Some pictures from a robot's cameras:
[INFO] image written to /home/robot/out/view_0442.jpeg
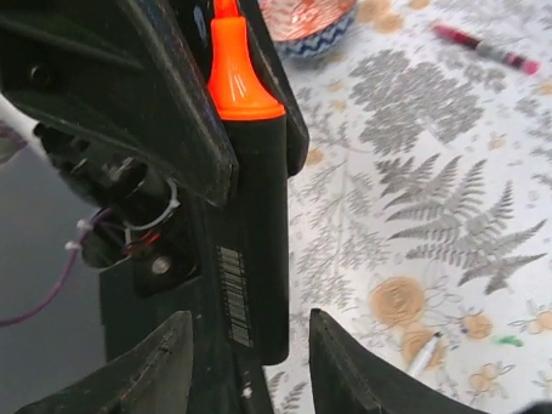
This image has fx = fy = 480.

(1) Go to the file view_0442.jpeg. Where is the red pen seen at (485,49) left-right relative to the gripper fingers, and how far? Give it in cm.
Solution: 21.0 centimeters right.
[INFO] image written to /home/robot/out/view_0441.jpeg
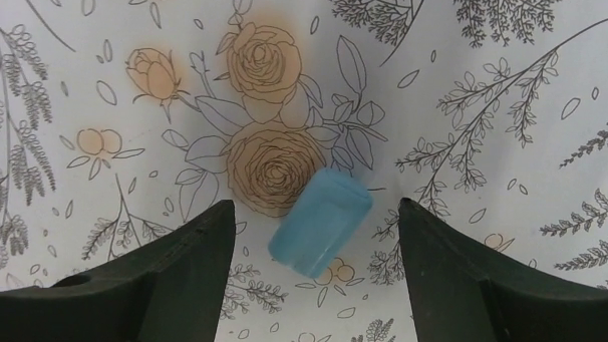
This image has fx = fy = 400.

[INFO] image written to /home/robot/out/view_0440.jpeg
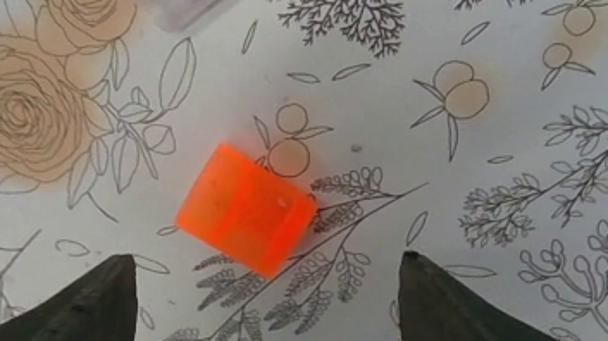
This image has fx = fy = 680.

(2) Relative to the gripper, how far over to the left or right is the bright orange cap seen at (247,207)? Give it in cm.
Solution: 0.6 centimeters left.
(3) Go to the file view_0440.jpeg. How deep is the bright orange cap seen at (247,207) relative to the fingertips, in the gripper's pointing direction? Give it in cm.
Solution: About 2.7 centimeters.
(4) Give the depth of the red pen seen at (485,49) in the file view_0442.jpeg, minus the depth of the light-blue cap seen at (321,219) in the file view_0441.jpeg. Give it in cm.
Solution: 29.0 centimeters.
